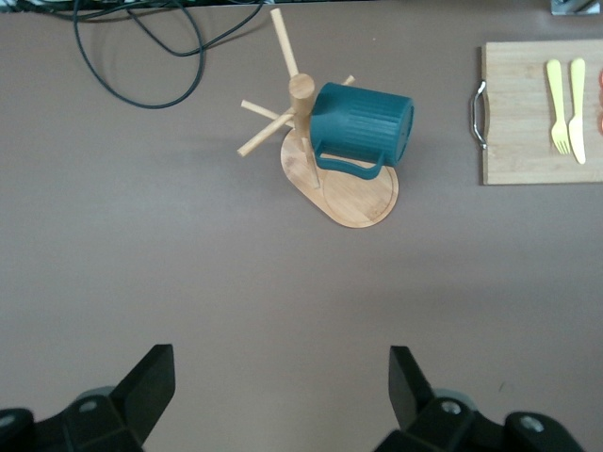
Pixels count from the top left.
Tell me the distance between the surface at [587, 162] and the surface at [546, 278]. A rough figure will do. Spell it out.

eight inches

Quick check: how far is the surface at [49, 26] from the surface at [513, 93]? A rough figure will do. Spell it out.

thirty-two inches

Measure the straight-line distance from the surface at [503, 16] to the surface at [339, 400]. A rough figure will do. Spell it out.

twenty-nine inches

Under 12 inches from the camera, the surface at [587, 162]?

no

Depth estimate for the surface at [513, 93], please. A rough figure will do. Spell it out.

twenty-four inches

